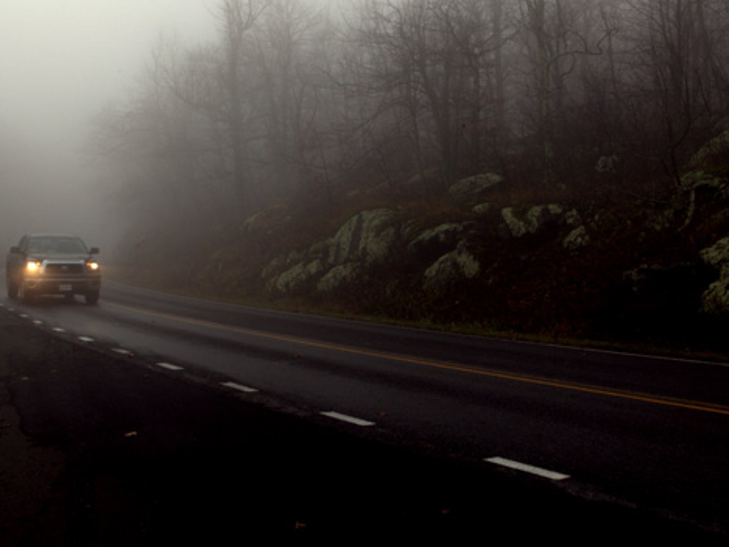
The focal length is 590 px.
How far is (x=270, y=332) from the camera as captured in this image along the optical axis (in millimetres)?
13027

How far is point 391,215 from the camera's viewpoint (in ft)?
70.0

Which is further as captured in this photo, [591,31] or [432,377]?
[591,31]

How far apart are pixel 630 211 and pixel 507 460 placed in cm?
1339

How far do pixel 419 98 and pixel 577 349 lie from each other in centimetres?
1806

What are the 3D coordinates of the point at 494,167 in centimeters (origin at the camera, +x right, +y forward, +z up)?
(495, 2328, 411)

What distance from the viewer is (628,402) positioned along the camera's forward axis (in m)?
7.04

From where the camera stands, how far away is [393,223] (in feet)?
68.6

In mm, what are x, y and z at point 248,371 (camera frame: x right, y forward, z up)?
(-1687, 8545, -1408)

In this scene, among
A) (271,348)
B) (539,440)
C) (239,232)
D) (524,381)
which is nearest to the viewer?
(539,440)

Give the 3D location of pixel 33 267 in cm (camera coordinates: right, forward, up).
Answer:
(-1022, 1749, 19)

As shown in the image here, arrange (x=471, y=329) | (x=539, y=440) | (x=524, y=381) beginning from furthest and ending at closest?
(x=471, y=329)
(x=524, y=381)
(x=539, y=440)

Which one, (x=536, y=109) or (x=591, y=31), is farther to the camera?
(x=591, y=31)

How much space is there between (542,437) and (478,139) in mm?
19851

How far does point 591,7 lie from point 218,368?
35407 millimetres

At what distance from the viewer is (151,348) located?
10.5m

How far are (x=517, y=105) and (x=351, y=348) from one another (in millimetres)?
22266

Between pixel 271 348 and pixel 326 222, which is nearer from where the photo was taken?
pixel 271 348

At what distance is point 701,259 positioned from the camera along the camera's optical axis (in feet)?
42.9

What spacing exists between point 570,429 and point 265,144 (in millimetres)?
35602

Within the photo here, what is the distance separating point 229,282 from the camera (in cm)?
2592

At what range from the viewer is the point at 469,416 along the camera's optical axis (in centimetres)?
630

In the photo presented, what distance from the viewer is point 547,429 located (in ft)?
19.3
